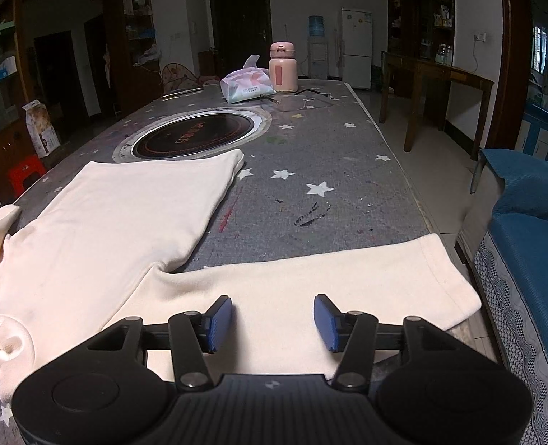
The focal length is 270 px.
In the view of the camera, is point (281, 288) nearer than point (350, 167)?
Yes

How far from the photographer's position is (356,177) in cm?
29.7

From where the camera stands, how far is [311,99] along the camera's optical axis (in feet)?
2.00

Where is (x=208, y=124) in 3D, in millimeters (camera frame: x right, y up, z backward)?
(-133, 201, -509)

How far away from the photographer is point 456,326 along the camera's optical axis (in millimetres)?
143

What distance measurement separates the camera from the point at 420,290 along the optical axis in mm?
160

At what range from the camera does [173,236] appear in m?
0.22

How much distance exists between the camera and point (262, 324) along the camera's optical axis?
0.502 ft

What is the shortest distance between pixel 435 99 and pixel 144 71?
3.88 metres

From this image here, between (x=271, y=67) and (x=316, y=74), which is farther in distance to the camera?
(x=316, y=74)

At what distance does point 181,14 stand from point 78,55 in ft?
6.93

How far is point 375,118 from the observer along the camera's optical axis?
2619 mm

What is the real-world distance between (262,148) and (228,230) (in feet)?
0.59

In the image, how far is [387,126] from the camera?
243.7 centimetres

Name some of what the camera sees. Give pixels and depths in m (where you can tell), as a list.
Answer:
- round black hotplate (197, 137): 0.448 m
- blue sofa (524, 218)
- pink flask (283, 66): 0.632 m
- tissue pack (247, 84): 0.599 m
- cream long-sleeved shirt (103, 225): 0.242 m
- grey star-patterned table (330, 161): 0.330 m

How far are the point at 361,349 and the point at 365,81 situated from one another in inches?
182.87

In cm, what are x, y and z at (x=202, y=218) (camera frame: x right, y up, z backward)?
(-6.4, 0.4, -23.3)

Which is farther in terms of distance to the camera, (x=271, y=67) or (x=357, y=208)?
(x=271, y=67)
